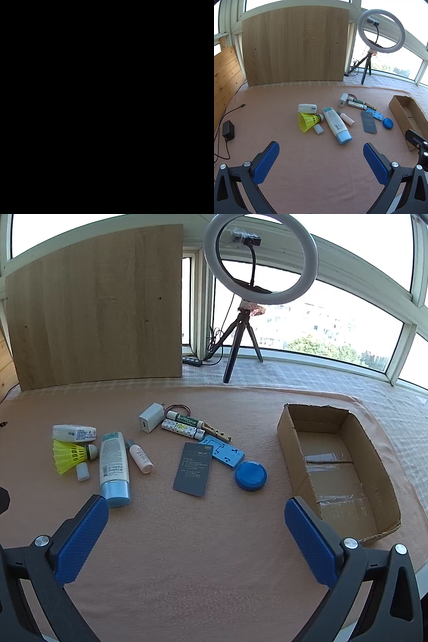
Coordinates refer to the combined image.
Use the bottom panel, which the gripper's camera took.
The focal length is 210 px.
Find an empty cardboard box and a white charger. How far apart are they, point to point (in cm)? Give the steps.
Empty cardboard box: pixel (340, 466), depth ≈ 33.0 cm
White charger: pixel (151, 417), depth ≈ 37.3 cm
Offset in the image plane ≈ 37.0 cm
Depth offset = 37.3 − 33.0 = 4.3 cm
Total distance = √(offset in the image plane² + depth offset²) = √(37.0² + 4.3²) = 37.2 cm
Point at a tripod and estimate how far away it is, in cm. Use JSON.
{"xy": [243, 320], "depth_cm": 46.8}
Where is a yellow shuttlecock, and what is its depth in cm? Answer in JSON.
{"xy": [71, 456], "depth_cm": 30.6}
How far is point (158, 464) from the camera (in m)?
0.339
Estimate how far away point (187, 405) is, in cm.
44.6
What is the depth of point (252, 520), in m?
0.274
